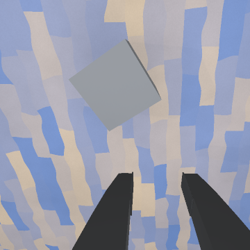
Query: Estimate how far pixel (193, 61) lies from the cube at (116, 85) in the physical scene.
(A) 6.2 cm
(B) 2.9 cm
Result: (A) 6.2 cm
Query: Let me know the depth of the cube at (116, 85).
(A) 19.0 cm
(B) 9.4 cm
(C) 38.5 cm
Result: (B) 9.4 cm
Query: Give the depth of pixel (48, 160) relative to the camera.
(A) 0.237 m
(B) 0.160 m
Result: (B) 0.160 m
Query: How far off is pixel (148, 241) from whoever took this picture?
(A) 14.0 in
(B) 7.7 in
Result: (B) 7.7 in
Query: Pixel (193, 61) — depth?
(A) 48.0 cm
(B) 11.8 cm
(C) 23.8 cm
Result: (B) 11.8 cm
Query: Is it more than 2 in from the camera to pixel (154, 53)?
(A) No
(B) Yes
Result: (B) Yes
